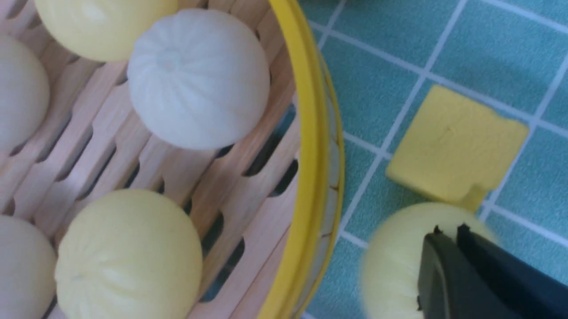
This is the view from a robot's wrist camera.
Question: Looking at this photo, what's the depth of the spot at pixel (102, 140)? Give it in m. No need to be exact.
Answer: Around 0.18 m.

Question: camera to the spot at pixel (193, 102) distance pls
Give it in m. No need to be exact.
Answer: Approximately 0.14 m.

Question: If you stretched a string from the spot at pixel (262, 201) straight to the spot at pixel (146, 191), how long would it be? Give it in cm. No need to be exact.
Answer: Best guess: 4 cm.

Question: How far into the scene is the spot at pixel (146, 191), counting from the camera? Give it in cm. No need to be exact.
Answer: It's about 16 cm away.

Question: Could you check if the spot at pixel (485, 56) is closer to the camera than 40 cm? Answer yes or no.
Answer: Yes.

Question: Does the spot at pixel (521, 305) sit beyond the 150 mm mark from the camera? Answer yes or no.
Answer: No.

